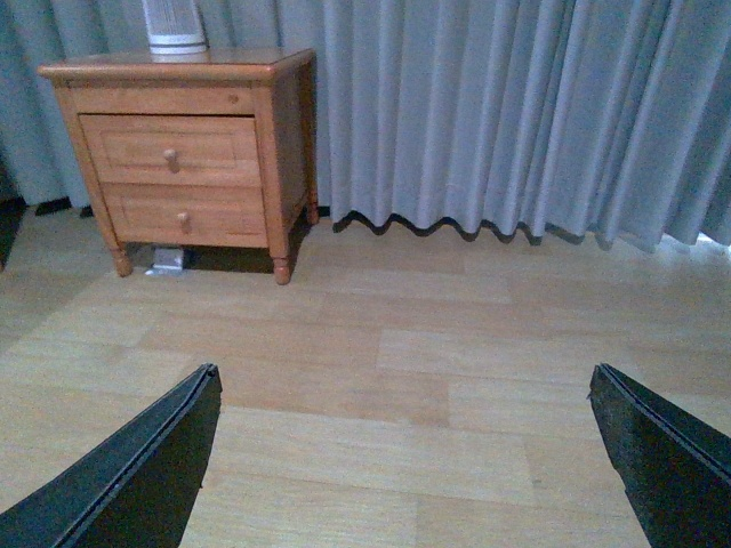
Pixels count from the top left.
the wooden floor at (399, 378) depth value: 0.870 metres
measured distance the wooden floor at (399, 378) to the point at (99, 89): 0.804 metres
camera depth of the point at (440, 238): 1.336 metres
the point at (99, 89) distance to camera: 0.873 metres
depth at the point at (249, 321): 1.021 metres
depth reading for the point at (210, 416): 0.095 metres
